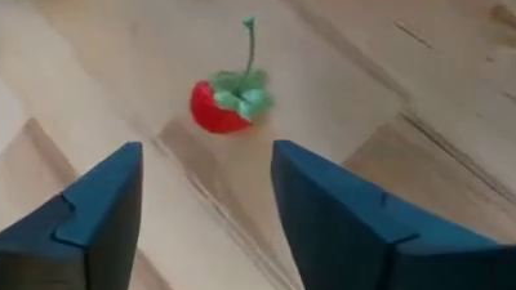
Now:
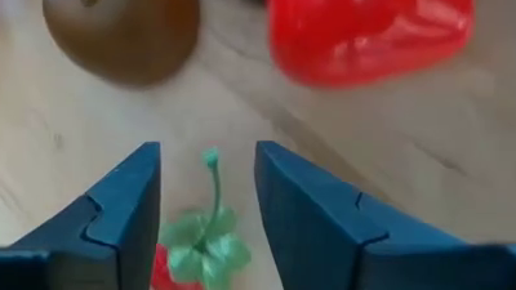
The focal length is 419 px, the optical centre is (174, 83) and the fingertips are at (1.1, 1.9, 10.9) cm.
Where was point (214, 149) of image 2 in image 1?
[251, 14]
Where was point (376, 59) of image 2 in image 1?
out of view
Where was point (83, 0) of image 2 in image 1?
out of view
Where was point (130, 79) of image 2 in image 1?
out of view
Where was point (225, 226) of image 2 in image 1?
[254, 82]
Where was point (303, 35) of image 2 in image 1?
out of view
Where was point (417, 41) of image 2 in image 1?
out of view
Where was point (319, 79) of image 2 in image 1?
out of view
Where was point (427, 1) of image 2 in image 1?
out of view
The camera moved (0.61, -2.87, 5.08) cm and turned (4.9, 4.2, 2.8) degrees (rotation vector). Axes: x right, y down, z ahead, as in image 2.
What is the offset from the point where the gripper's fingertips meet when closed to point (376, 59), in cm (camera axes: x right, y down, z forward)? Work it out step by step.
Match in image 1: out of view, so can't triangulate
Depth: about 11.1 cm
Right of the camera = (x - centre x) * depth / focal length = (376 - 174) * 11.1 / 419 = 5.4 cm
Down from the camera = (y - centre y) * depth / focal length = (59 - 83) * 11.1 / 419 = -0.6 cm
From the fingertips = (right, down, depth) - fingertips = (5.4, -0.6, 11.1) - (1.1, 1.9, 10.9) = (4.3, -2.5, 0.2) cm
Would closing now pinch that exact spot? no
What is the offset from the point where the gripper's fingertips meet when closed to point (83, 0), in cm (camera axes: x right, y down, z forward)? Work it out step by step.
Match in image 1: out of view, so can't triangulate
Depth: about 11.7 cm
Right of the camera = (x - centre x) * depth / focal length = (83 - 174) * 11.7 / 419 = -2.5 cm
Down from the camera = (y - centre y) * depth / focal length = (0 - 83) * 11.7 / 419 = -2.3 cm
From the fingertips = (right, down, depth) - fingertips = (-2.5, -2.3, 11.7) - (1.1, 1.9, 10.9) = (-3.6, -4.2, 0.8) cm
Would closing now pinch that exact spot? no
